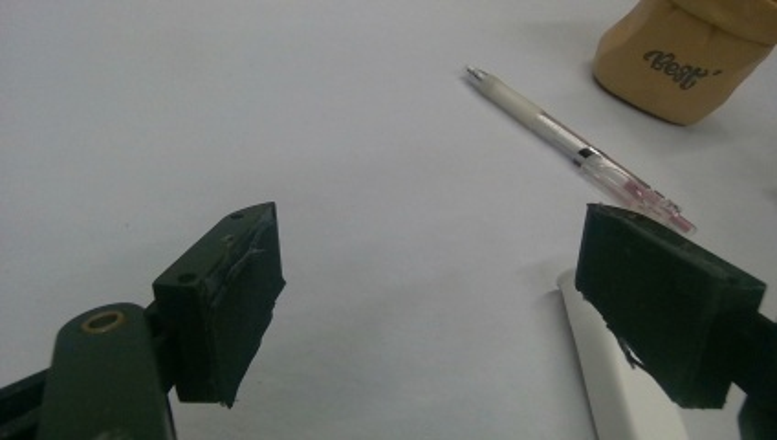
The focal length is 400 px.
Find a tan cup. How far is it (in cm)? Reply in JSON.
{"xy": [684, 48], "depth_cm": 22.3}
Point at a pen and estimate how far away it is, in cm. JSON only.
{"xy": [612, 178], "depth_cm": 20.7}
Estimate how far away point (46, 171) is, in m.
0.155
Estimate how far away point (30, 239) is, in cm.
13.8
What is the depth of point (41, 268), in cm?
13.3
